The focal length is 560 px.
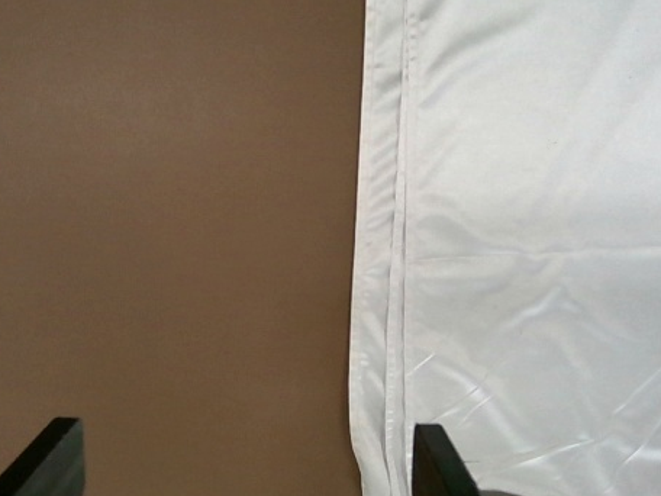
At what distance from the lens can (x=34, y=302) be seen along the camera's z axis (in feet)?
2.040

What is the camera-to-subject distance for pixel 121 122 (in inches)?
23.37

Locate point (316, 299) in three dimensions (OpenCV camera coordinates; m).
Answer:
(-0.017, 0.058, 0.640)

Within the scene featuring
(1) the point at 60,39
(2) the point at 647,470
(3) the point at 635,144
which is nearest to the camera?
(1) the point at 60,39

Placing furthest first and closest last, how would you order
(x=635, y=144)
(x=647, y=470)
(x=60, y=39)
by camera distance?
(x=647, y=470) > (x=635, y=144) > (x=60, y=39)

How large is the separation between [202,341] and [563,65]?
49.7cm

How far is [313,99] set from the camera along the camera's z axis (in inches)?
23.70

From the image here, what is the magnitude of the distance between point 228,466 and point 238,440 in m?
0.036

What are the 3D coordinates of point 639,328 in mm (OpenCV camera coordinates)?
(350, 91, 667)

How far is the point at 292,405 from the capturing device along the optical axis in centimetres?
66.1

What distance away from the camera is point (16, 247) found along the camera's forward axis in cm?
61.0

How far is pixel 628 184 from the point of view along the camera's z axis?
0.638 m

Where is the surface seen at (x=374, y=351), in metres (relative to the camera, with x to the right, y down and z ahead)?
(0.049, 0.118, 0.652)

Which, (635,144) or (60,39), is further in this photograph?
(635,144)

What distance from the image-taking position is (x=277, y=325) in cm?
64.3

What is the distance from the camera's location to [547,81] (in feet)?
2.012

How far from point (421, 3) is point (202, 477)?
1.950 ft

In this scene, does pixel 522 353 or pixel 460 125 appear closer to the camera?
pixel 460 125

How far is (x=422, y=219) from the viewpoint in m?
0.629

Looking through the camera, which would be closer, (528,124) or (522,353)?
(528,124)

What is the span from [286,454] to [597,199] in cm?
45.9

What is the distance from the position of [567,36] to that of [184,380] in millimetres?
566

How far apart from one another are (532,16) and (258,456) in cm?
57.8
